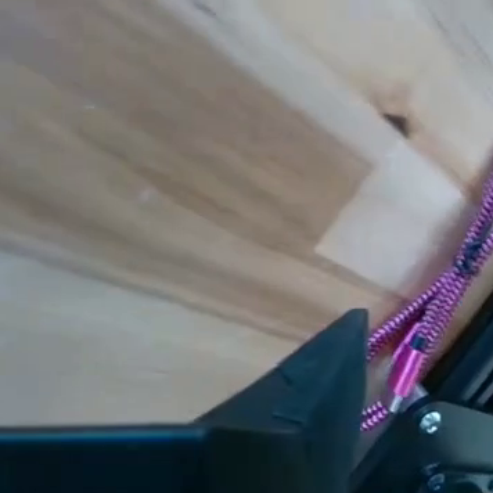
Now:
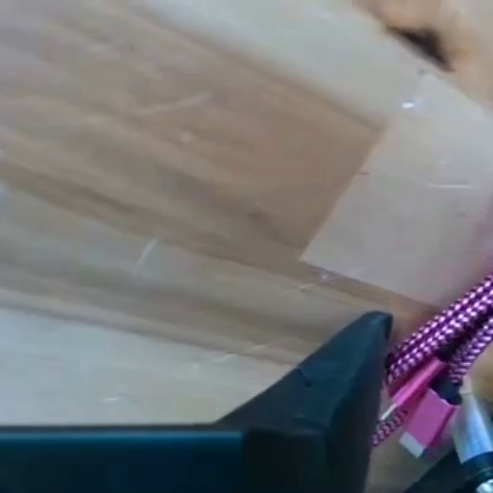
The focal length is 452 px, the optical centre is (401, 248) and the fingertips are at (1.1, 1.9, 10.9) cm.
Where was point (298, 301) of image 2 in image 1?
[308, 283]
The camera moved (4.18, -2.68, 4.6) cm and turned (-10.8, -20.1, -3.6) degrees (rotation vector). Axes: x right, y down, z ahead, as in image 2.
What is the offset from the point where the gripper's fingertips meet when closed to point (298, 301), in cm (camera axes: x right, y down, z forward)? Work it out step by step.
Same point in image 1: (308, 283)
Lens distortion: small
Corrected for the turn = (308, 283) rotated by (10.8, 20.1, 3.6) degrees = (469, 196)
Shift in x = 469 − 298 = 171 px
Pixels from centre = 469 − 401 = 68 px
Depth = (focal length × move right − pixels from centre × move ahead) ÷ shift = (452 × 4.18 − 68 × 4.6) ÷ 171 = (1889.36 − 312.8) ÷ 171 = 1576.56 ÷ 171 = 9.2 cm
Right of the camera = (x − centre x) × depth ÷ focal length = (298 − 401) × 9.2 ÷ 452 = -2.1 cm
Down from the camera = (y − centre y) × depth ÷ focal length = (301 − 248) × 9.2 ÷ 452 = 1.1 cm
Offset = (right, down, depth) − fingertips = (-2.1, 1.1, 9.2) − (1.1, 1.9, 10.9) = (-3.2, -0.8, -1.7) cm
Between the fingers? maybe
